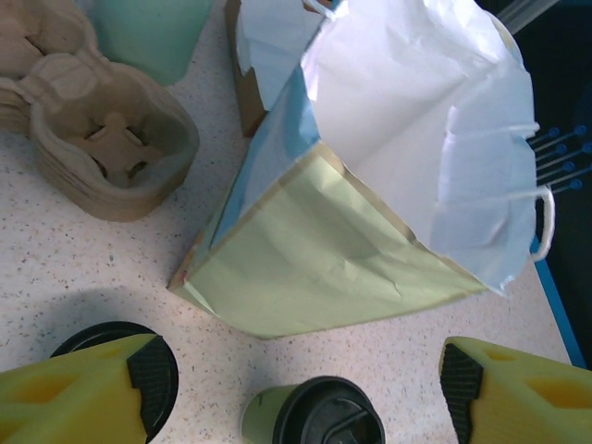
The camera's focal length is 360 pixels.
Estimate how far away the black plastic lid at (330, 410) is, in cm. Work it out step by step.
Physical size ≈ 6.9 cm
Edges: (280, 410), (374, 410)
Apparent size = 374 - 280 = 94 px
Depth = focal length * physical size / apparent size = 360 * 6.9 / 94 = 26.4 cm
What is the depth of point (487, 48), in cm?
26.7
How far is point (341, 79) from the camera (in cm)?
30.4
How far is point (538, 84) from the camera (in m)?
0.72
